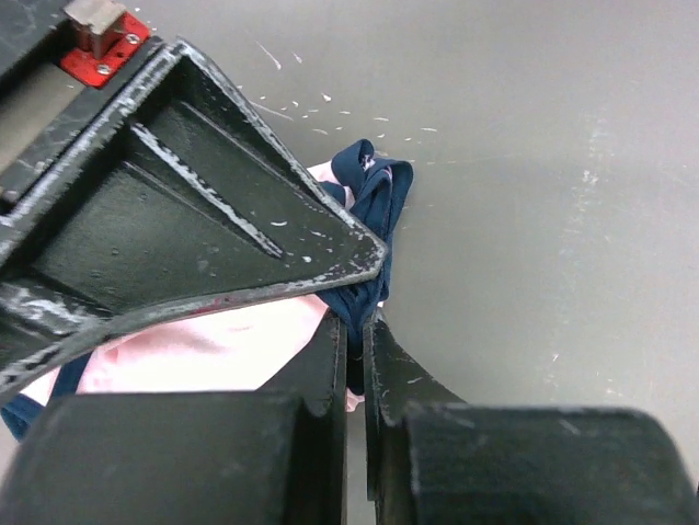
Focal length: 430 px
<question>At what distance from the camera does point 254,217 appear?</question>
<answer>From the viewpoint of this photo, point 254,217 is 11.4 centimeters away.</answer>
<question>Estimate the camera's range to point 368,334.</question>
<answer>The camera is separated from point 368,334 by 11.3 centimeters.</answer>
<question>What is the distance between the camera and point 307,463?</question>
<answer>From the lens, point 307,463 is about 4.6 centimeters away.</answer>
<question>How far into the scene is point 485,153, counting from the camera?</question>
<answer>Point 485,153 appears at a camera distance of 14.6 centimeters.</answer>
